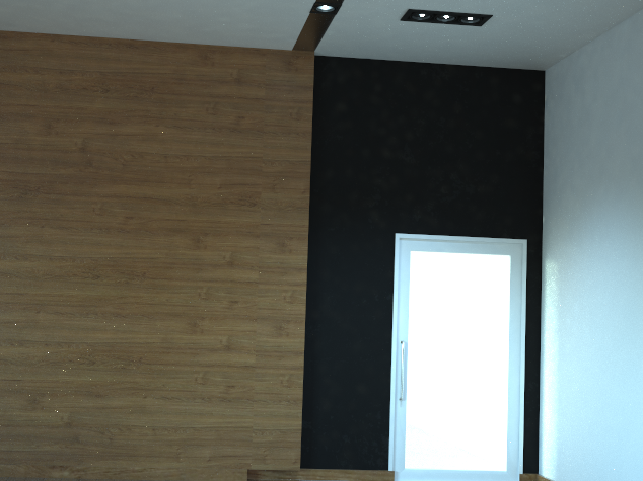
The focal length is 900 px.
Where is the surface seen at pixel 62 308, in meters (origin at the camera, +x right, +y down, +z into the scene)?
(-2.16, 0.57, 7.34)

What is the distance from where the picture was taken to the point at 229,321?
7.57 metres

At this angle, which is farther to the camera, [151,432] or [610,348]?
[151,432]

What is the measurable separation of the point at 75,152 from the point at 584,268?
4.29 m

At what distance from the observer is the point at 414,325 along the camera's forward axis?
7979 millimetres

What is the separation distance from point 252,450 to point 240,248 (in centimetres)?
171

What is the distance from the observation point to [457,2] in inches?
260

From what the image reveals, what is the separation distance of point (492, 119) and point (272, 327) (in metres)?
2.73

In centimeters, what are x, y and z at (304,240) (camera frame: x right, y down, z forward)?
(-15, 0, 774)

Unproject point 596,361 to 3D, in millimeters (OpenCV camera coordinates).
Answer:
(2115, 932, 7098)

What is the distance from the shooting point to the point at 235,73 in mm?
7749

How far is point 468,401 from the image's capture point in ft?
26.3

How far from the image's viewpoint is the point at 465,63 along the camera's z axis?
26.8ft

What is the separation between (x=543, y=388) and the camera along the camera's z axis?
8.04 meters

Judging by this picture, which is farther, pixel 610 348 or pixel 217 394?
pixel 217 394

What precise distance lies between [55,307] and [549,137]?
456 cm

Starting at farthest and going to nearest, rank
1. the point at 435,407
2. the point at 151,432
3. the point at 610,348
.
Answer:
the point at 435,407 > the point at 151,432 > the point at 610,348

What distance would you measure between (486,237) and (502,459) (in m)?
1.96

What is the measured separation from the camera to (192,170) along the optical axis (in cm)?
762

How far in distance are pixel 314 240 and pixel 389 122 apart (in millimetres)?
1261

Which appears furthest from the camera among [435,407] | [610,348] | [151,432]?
[435,407]

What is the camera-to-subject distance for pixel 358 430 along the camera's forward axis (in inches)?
307
